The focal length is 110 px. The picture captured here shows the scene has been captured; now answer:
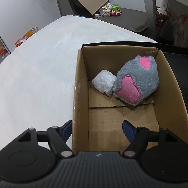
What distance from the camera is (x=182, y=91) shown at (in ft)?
0.719

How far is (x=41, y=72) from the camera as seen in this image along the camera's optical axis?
1.008 ft

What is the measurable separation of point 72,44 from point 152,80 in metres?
0.311

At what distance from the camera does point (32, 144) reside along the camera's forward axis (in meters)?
0.062

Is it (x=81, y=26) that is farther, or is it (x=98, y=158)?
(x=81, y=26)

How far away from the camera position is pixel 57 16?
1.227 meters

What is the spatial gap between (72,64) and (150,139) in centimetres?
27.8

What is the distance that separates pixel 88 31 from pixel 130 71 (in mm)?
332

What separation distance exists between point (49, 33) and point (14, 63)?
0.219 metres

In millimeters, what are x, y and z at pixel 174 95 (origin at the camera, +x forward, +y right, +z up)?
(134, 126, -1)

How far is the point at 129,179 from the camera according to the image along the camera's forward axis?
0.037m

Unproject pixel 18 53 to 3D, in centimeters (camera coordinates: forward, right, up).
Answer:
(40.8, -37.1, 20.0)

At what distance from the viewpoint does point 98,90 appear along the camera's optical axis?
22.2cm

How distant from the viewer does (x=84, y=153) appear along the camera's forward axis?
5.9cm

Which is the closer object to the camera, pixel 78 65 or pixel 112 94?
pixel 78 65

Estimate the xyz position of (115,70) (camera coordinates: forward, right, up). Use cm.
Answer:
(21.9, 4.5, 4.9)

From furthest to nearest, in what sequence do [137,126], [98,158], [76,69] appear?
[137,126]
[76,69]
[98,158]

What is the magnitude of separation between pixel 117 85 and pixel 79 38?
295 mm

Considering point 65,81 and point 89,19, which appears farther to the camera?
point 89,19

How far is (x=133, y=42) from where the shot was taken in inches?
10.92

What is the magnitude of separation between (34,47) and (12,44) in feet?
3.560

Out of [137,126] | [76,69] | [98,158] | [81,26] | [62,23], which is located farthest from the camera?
[62,23]

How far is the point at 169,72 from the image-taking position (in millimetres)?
144
